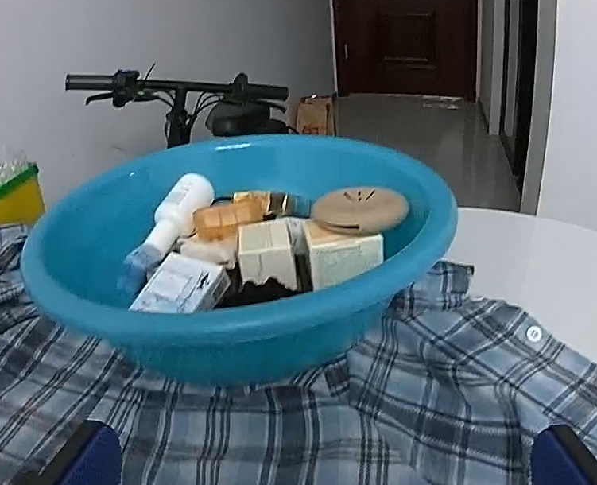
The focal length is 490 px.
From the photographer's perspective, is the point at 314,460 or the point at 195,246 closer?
the point at 314,460

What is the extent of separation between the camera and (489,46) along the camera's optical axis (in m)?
3.16

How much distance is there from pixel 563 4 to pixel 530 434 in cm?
142.1

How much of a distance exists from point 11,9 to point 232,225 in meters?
0.92

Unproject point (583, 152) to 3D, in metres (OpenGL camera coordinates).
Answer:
(0.926, 0.315, -1.396)

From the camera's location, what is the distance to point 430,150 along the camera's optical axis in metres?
2.91

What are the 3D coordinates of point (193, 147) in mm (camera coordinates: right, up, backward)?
(-115, 105, -523)

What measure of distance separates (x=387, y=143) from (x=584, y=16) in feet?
6.21

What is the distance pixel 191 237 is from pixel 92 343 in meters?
0.13

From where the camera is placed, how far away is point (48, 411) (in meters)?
0.32

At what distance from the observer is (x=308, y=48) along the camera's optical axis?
10.864 feet

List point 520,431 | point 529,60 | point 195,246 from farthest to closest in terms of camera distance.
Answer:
point 529,60 → point 195,246 → point 520,431

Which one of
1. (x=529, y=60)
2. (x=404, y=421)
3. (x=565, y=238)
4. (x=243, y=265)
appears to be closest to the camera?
(x=404, y=421)

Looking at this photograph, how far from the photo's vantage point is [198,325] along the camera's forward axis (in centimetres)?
24.0

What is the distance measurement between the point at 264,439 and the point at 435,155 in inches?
107.73

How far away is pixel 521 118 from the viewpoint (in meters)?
2.37

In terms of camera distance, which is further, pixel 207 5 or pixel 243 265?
pixel 207 5

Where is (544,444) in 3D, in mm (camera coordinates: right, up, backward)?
(54, -43, -91)

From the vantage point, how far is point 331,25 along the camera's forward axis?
3.90 meters

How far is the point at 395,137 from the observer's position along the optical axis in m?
3.14

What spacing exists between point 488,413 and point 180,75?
165.7 cm

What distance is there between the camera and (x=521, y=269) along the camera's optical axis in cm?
44.2

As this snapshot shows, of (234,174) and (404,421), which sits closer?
(404,421)
